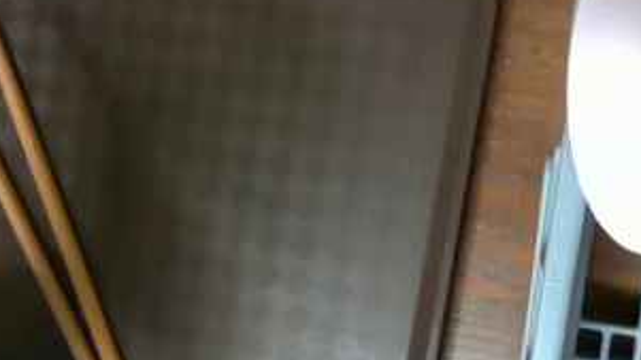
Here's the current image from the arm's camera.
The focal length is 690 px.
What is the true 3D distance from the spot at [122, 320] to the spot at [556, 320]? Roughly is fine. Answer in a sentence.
The distance separating the spot at [122, 320] and the spot at [556, 320] is roughly 239 millimeters.
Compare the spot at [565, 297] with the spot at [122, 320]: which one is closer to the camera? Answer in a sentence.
Of the spot at [565, 297] and the spot at [122, 320], the shallower in depth is the spot at [565, 297].
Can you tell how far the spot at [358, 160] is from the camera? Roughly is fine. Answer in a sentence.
Seen from the camera, the spot at [358, 160] lies at a depth of 319 millimeters.
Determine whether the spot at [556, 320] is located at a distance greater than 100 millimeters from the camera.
Yes
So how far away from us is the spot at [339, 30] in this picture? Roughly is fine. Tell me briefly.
The camera depth at the spot at [339, 30] is 321 millimeters.
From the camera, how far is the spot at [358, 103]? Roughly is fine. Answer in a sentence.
The distance between the lens and the spot at [358, 103] is 318 millimeters.
